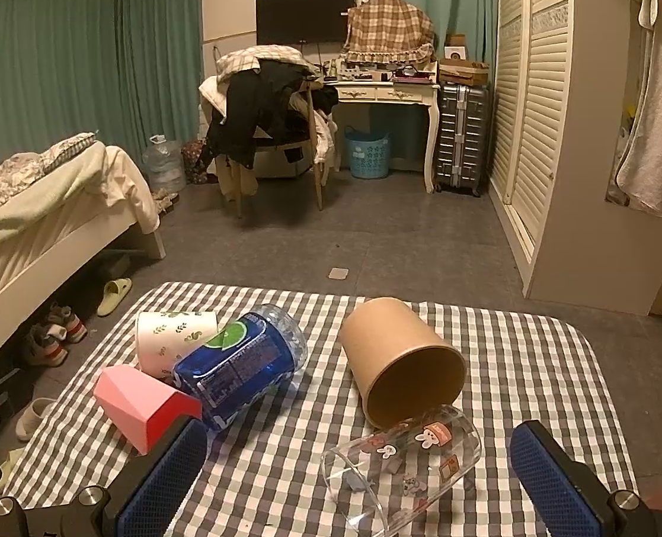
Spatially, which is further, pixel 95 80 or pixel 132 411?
pixel 95 80

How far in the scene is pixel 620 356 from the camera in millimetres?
957

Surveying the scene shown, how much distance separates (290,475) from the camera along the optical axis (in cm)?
24.8

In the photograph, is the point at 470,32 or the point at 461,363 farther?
the point at 470,32

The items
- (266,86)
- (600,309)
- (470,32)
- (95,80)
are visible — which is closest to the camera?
(600,309)

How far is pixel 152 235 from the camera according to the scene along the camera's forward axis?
5.297 ft

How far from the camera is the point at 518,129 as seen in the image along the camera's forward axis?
1.625 metres

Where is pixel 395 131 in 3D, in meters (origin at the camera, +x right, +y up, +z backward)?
(0.444, 1.003, -2.496)

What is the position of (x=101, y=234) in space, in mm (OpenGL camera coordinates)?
(-940, 168, -1279)

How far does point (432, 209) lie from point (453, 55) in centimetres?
117.6

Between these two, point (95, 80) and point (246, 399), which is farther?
point (95, 80)

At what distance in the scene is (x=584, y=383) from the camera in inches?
11.67

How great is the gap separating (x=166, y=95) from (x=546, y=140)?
318.0 centimetres

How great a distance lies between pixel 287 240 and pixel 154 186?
56.74 inches

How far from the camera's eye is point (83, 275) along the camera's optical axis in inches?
61.97

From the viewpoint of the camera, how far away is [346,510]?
218 mm

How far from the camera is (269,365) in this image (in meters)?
0.294

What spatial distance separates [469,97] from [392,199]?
81.4 centimetres

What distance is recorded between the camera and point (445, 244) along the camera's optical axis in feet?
5.477

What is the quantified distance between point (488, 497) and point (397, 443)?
3.94 inches

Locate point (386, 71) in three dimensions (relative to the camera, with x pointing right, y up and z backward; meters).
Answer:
(0.329, 1.299, -2.119)

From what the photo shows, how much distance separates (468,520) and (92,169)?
149.1cm

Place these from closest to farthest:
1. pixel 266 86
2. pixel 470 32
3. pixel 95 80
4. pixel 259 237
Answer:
1. pixel 266 86
2. pixel 259 237
3. pixel 470 32
4. pixel 95 80
